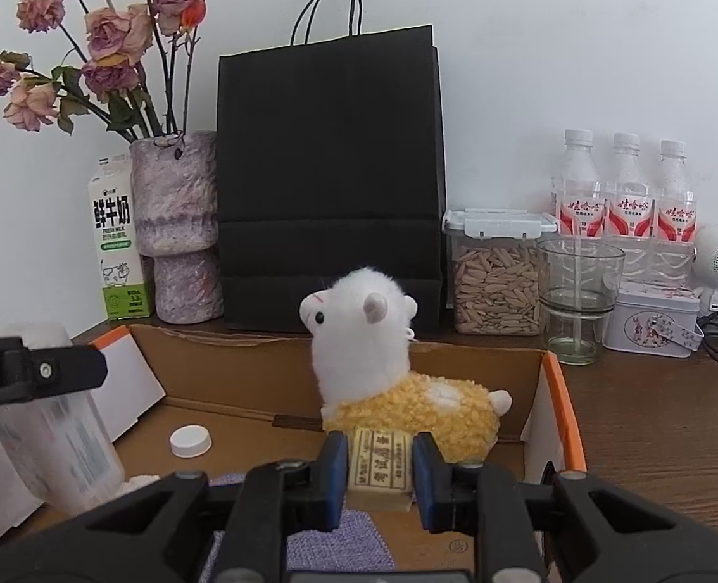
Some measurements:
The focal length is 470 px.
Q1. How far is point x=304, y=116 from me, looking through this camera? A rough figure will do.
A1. Around 19in.

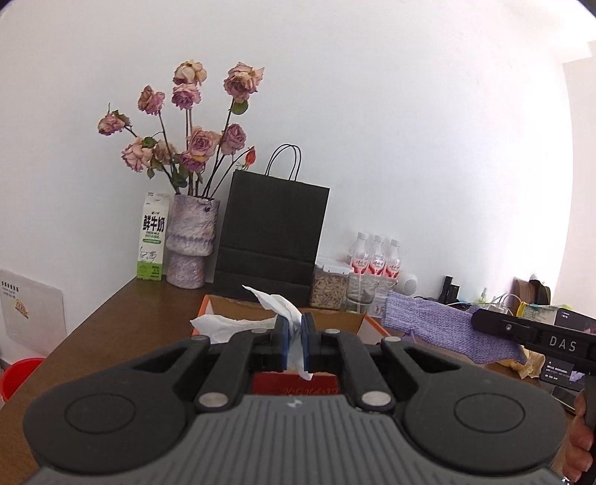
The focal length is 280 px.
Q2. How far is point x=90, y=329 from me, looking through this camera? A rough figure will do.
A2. Around 15in.

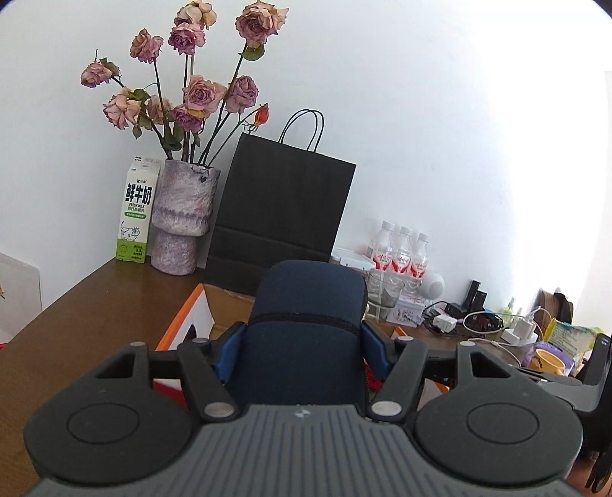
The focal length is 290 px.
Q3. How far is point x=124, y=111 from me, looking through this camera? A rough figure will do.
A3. Around 15in.

